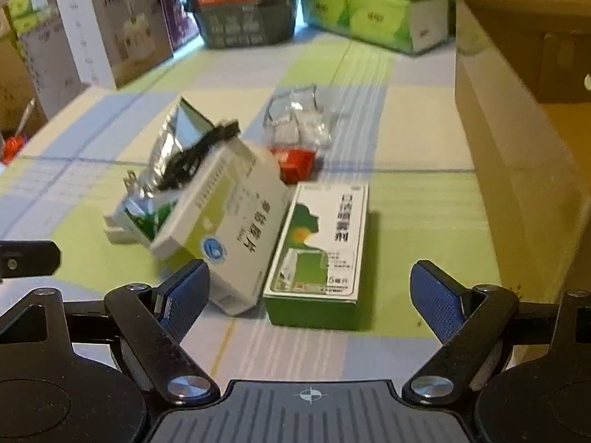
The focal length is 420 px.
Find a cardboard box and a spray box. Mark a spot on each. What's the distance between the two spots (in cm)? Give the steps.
Cardboard box: pixel (112, 10), depth ≈ 55.9 cm
Spray box: pixel (312, 288), depth ≈ 23.5 cm
Difference across the image ≈ 43.8 cm
Depth difference = 55.9 - 23.5 = 32.4 cm
Straight-line distance = √(difference across the image² + depth difference²) = √(43.8² + 32.4²) = 54.5 cm
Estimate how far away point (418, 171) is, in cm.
36.7
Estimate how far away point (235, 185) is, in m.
0.29
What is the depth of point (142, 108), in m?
0.55
